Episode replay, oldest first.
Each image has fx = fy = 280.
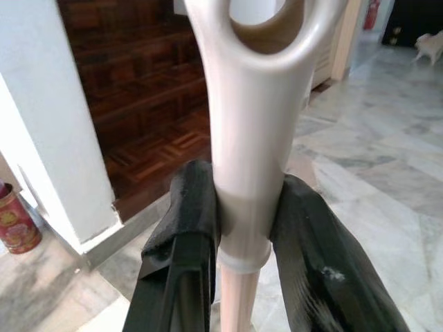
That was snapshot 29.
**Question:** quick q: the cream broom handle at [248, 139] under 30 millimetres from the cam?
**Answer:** no

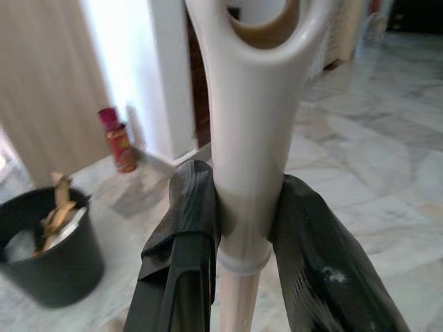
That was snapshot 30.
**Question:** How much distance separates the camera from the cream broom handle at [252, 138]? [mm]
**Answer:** 67 millimetres

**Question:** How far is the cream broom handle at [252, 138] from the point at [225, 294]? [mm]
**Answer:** 90 millimetres

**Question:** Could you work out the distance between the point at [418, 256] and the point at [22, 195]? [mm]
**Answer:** 1282 millimetres

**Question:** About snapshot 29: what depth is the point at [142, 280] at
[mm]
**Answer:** 64 millimetres

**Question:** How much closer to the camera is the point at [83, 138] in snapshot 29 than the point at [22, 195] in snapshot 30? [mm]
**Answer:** 134 millimetres

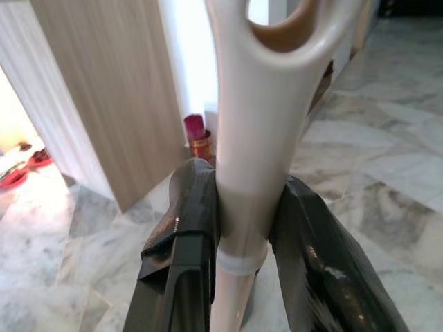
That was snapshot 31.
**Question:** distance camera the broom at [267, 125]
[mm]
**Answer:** 63 millimetres

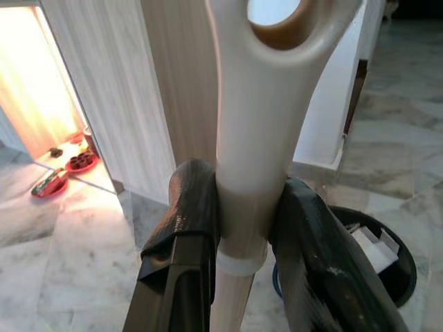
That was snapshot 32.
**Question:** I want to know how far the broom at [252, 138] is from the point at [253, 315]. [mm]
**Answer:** 884 millimetres

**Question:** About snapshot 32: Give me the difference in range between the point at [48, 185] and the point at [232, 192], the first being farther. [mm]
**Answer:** 1246 millimetres

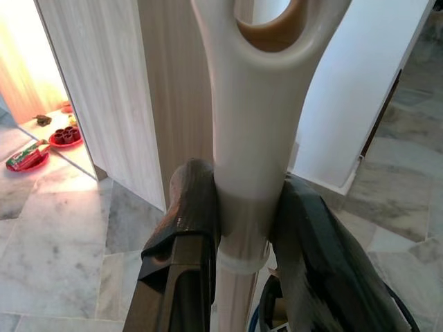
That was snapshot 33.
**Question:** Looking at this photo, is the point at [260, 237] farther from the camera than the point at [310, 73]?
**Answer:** yes

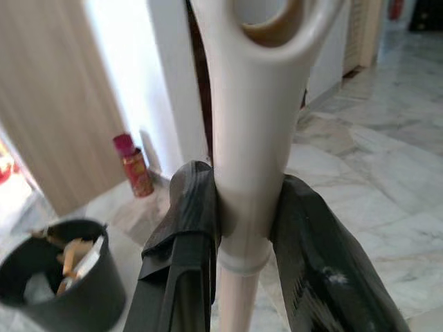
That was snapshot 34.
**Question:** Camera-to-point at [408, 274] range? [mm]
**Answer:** 890 millimetres

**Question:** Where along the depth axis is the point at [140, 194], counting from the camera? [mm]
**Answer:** 1366 millimetres

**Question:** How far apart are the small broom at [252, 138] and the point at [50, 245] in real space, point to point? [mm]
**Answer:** 1034 millimetres

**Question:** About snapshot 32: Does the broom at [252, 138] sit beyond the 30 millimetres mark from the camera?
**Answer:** yes

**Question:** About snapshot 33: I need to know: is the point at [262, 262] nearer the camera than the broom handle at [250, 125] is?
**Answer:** no

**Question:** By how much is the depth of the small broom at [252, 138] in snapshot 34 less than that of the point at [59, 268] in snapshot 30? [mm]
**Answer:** 719 millimetres

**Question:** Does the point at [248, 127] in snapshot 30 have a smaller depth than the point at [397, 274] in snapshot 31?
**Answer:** yes

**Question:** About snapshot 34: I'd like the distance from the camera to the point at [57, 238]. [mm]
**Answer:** 895 millimetres

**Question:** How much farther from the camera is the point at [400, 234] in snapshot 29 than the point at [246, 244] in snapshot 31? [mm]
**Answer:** 929 millimetres

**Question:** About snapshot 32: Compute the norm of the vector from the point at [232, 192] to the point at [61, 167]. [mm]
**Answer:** 1589 millimetres

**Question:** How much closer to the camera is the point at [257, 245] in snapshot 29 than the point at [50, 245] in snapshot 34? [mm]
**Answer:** 805 millimetres

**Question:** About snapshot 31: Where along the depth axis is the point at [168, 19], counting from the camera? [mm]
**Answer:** 1073 millimetres

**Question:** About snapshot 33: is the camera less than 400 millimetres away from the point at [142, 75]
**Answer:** no

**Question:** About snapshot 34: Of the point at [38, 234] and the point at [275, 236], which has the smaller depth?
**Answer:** the point at [275, 236]

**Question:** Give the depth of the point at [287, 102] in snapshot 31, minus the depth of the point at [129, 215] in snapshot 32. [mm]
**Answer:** -1127 millimetres

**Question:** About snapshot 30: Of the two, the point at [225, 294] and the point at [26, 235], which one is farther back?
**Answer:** the point at [26, 235]

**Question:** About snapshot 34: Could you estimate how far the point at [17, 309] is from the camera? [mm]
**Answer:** 756 millimetres

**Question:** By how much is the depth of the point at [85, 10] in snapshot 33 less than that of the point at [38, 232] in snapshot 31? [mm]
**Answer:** 507 millimetres

